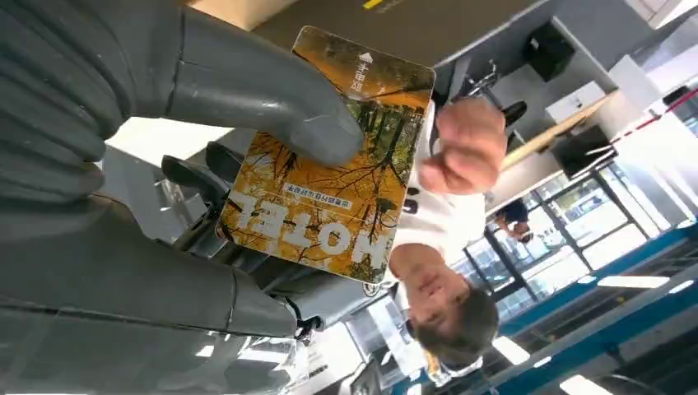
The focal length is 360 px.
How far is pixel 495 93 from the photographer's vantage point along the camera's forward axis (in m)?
2.902

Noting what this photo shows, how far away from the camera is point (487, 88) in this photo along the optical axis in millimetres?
2921
